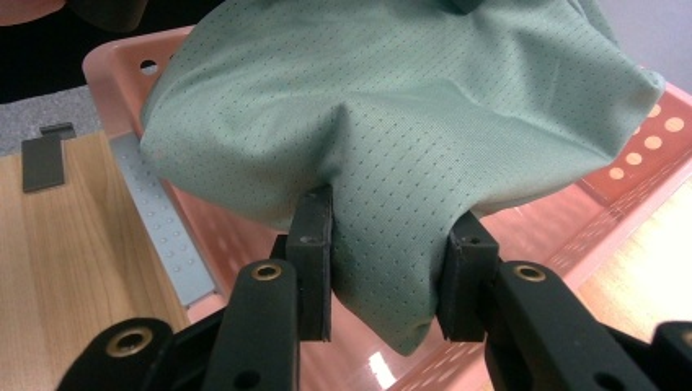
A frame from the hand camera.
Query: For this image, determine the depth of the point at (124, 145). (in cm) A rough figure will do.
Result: 14 cm
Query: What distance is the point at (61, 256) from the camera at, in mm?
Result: 191 mm
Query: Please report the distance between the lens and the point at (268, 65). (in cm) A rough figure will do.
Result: 10 cm
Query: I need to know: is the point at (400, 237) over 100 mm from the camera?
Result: no
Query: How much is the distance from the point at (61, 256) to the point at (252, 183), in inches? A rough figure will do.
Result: 6 in
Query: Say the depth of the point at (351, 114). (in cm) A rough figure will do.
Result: 8 cm
